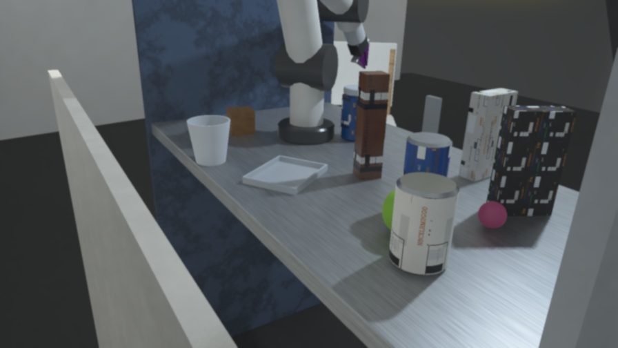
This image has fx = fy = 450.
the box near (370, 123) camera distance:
80 cm.
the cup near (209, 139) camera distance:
86 cm.
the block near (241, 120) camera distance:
107 cm.
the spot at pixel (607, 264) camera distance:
25 cm.
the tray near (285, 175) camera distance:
84 cm.
